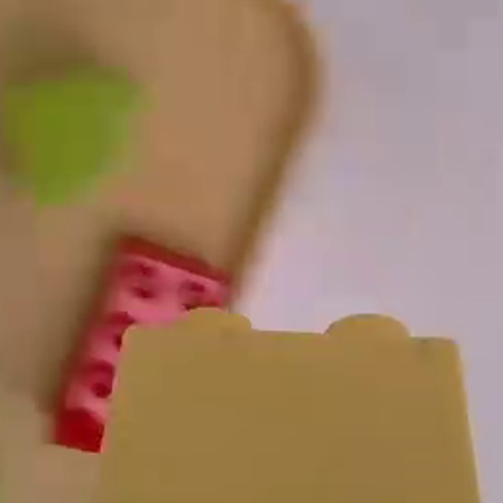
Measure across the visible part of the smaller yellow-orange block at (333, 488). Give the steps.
Physical span ≈ 3.2 cm
Opposite edges: (99, 478), (476, 495)
Span in pixels = sqrt((476 - 99)^2 + (495 - 478)^2) = 377 px
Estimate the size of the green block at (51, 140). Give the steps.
Physical span ≈ 3.4 cm
Opposite edges: (10, 151), (129, 120)
Span in pixels = sqrt((129 - 10)^2 + (151 - 120)^2) = 123 px
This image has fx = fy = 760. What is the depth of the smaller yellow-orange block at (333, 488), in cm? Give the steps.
Depth = focal length * physical span / span in pixels = 760 * 3.2 / 377 = 6.5 cm
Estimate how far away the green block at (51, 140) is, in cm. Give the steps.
Depth = focal length * physical span / span in pixels = 760 * 3.4 / 123 = 21.0 cm
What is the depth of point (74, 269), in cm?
23.3
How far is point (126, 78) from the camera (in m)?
0.22
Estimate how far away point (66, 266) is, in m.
0.23
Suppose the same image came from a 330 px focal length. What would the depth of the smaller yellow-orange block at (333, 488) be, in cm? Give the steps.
Depth = focal length * physical span / span in pixels = 330 * 3.2 / 377 = 2.8 cm
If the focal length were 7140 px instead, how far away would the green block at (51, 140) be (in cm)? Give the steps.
Depth = focal length * physical span / span in pixels = 7140 * 3.4 / 123 = 197.4 cm
